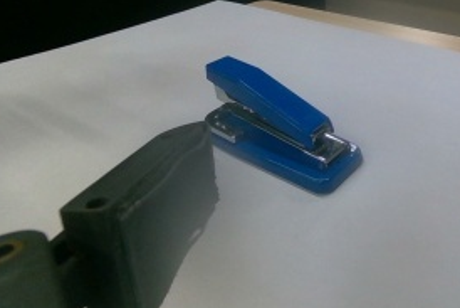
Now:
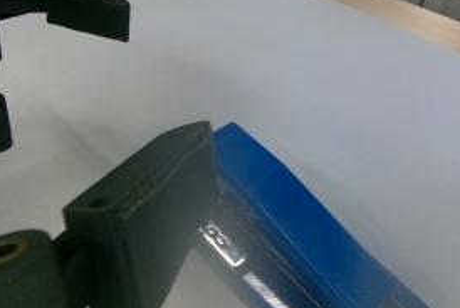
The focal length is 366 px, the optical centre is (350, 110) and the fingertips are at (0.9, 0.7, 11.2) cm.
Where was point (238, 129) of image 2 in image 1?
[231, 59]
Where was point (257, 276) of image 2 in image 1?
[252, 143]
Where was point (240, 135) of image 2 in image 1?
[233, 62]
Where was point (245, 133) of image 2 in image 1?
[236, 61]
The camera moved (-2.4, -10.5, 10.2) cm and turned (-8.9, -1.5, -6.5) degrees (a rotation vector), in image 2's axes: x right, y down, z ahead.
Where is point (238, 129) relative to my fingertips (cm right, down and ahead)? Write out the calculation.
In image 1: (231, 59)
Lens distortion: small
With the camera's turn undone = (231, 59) rotated by (8.9, 1.5, 6.5) degrees = (247, -13)
Parallax in y = -13 - 129 = -142 px
Pixels from centre = -13 - 110 = -123 px
Depth = (focal length * move down - pixels from centre * move ahead) / parallax = (366 * (-10.5) - (-123) * 10.2) / (-142) = (-3843 - (-1254.6)) / (-142) = -2588.4 / (-142) = 18.2 cm
Right of the camera = (x - centre x) * depth / focal length = (238 - 350) * 18.2 / 366 = -5.6 cm
Down from the camera = (y - centre y) * depth / focal length = (129 - 110) * 18.2 / 366 = 0.9 cm
From the fingertips = (right, down, depth) - fingertips = (-5.6, 0.9, 18.2) - (0.9, 0.7, 11.2) = (-6.5, 0.2, 7.0) cm
Would closing now pinch that exact spot? no
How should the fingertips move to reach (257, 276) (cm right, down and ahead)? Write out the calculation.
In image 1: (252, 143)
Lens distortion: small
With the camera's turn undone = (252, 143) rotated by (8.9, 1.5, 6.5) degrees = (262, 75)
Parallax in y = 75 - 276 = -201 px
Pixels from centre = 75 - 110 = -35 px
Depth = (focal length * move down - pixels from centre * move ahead) / parallax = (366 * (-10.5) - (-35) * 10.2) / (-201) = (-3843 - (-357)) / (-201) = -3486 / (-201) = 17.3 cm
Right of the camera = (x - centre x) * depth / focal length = (257 - 350) * 17.3 / 366 = -4.4 cm
Down from the camera = (y - centre y) * depth / focal length = (276 - 110) * 17.3 / 366 = 7.8 cm
From the fingertips = (right, down, depth) - fingertips = (-4.4, 7.8, 17.3) - (0.9, 0.7, 11.2) = (-5.3, 7.1, 6.1) cm
Would closing now pinch that exact spot? no
